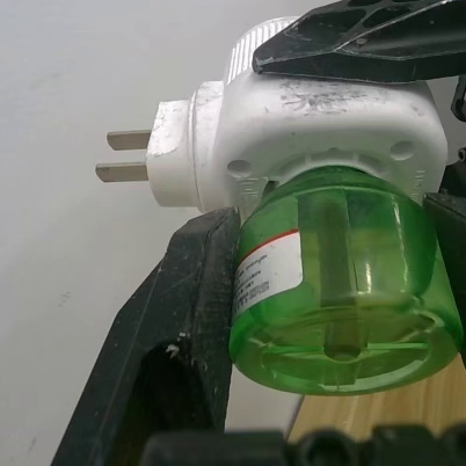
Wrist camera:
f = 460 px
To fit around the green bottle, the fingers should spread 3.7cm.
